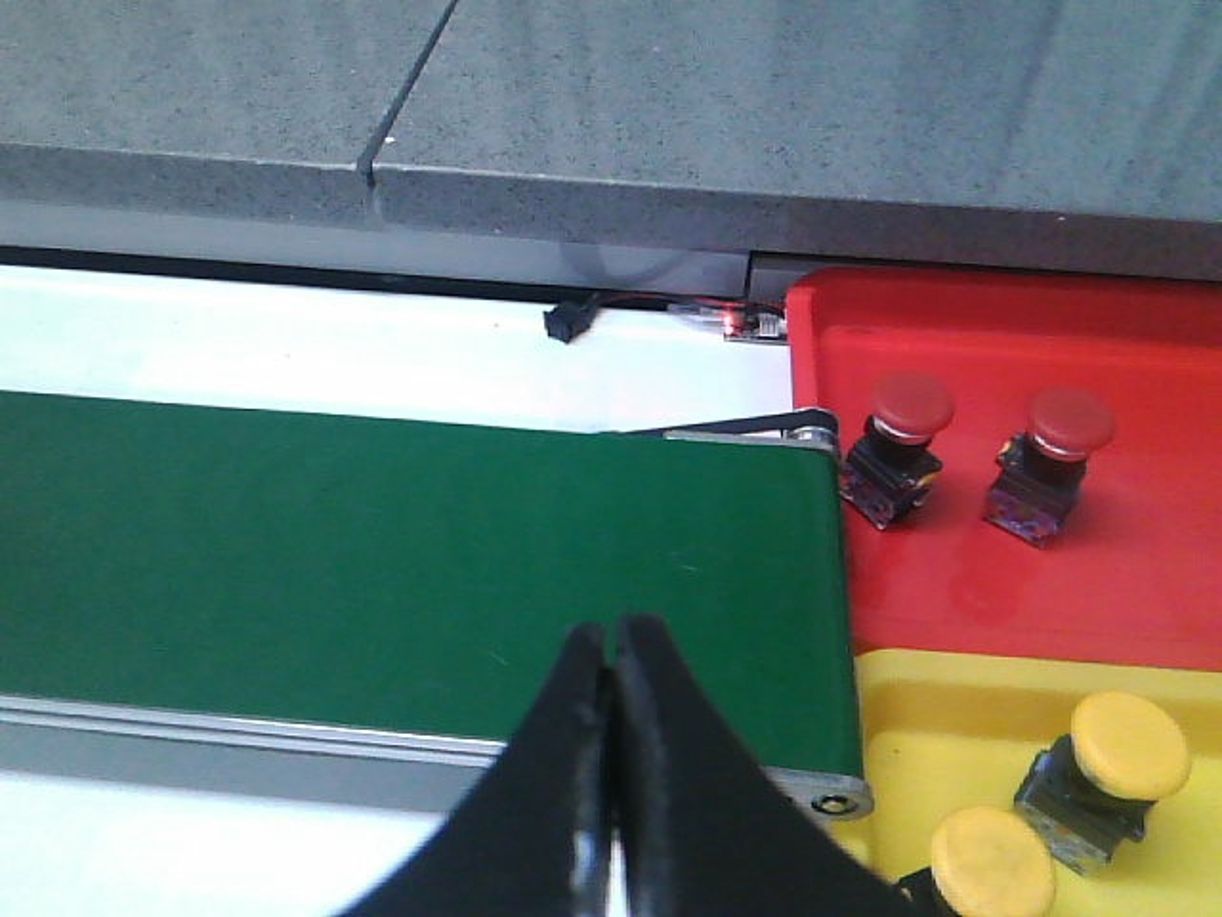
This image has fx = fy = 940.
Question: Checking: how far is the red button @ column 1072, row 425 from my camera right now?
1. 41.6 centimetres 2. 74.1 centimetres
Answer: 1

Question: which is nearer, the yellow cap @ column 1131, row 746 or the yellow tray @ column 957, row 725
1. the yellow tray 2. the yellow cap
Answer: 2

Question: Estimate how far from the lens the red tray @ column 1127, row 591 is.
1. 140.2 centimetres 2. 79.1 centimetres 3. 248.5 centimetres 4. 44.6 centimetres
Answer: 4

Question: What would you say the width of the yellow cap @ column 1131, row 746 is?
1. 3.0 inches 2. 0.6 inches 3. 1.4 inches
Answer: 3

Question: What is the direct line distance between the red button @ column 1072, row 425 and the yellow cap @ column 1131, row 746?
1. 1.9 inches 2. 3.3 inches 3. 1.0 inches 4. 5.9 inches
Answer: 4

